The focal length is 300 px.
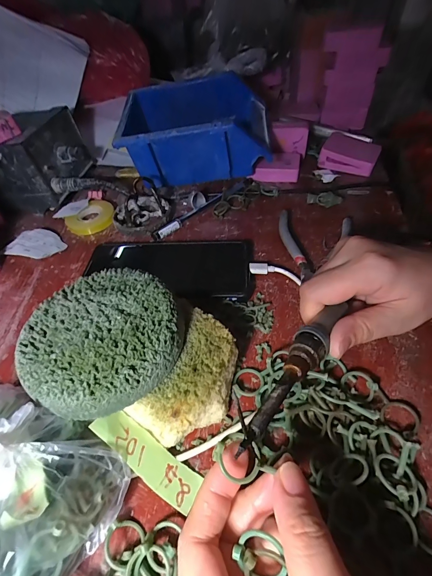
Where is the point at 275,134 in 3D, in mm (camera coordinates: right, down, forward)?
(79, -205, 403)

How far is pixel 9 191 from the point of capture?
37.0cm

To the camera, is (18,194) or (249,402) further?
(18,194)

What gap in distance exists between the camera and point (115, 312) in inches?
7.66

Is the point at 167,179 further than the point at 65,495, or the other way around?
the point at 167,179

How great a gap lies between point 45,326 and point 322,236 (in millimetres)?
274

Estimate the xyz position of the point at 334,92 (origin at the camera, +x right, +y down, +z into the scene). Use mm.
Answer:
(185, -305, 472)

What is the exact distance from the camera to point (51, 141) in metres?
0.367

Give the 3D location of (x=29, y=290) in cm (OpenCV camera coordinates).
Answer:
(-18.8, 0.3, 30.4)

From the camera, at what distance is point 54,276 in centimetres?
31.5

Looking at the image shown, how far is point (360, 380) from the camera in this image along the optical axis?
0.218 meters

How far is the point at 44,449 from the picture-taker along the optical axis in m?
0.156

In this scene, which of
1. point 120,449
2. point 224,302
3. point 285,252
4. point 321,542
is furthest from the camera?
point 285,252

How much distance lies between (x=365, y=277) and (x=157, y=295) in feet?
0.447

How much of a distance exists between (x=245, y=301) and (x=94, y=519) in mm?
180

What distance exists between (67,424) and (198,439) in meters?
0.082

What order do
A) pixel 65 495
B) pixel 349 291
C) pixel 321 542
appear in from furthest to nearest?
1. pixel 349 291
2. pixel 65 495
3. pixel 321 542

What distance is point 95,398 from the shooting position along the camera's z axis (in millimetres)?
164

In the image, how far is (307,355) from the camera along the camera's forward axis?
175mm

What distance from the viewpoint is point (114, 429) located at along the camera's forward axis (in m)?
0.181

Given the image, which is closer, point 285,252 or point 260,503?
point 260,503

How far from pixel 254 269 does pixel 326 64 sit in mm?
386

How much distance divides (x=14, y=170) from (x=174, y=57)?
325mm
